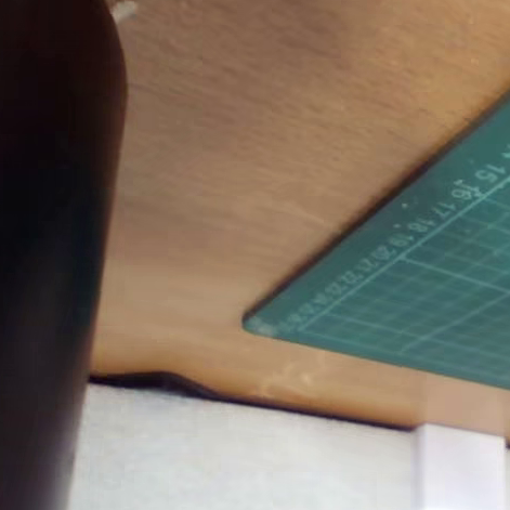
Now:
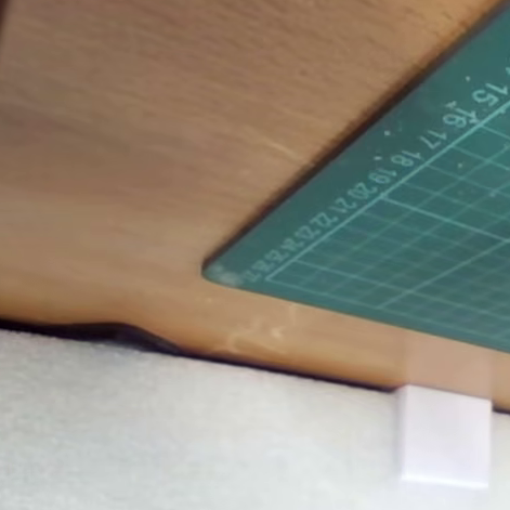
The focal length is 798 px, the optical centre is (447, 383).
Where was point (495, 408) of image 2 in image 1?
[508, 445]
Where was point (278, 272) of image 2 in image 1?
[310, 323]
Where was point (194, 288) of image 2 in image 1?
[234, 339]
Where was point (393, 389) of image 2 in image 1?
[413, 428]
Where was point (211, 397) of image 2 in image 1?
[247, 439]
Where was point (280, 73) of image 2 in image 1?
[316, 162]
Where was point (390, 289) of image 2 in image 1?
[409, 336]
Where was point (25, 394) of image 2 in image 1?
[82, 439]
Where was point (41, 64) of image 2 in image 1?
[119, 159]
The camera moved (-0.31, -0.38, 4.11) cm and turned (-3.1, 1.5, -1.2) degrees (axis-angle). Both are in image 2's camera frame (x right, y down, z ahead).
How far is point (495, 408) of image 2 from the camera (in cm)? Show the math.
Same point in image 1: (508, 445)
Lens distortion: small
Corrected for the turn = (508, 445) rotated by (3.1, -1.5, 1.2) degrees = (486, 403)
Shift in x = 486 - 495 = -9 px, too small to triangulate
Estimated depth ≈ 63.2 cm
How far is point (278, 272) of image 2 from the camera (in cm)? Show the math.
Same point in image 1: (310, 323)
Lens distortion: small
Corrected for the turn = (310, 323) rotated by (3.1, -1.5, 1.2) degrees = (289, 276)
Shift in x = 289 - 278 = 11 px
Pixels from centre = 289 - 447 = -158 px
Depth = (focal length * move right - pixels from centre * move ahead) / shift = (798 * (-0.31) - (-158) * 4.11) / 11 = (-247.38 - (-649.38)) / 11 = 402 / 11 = 36.5 cm
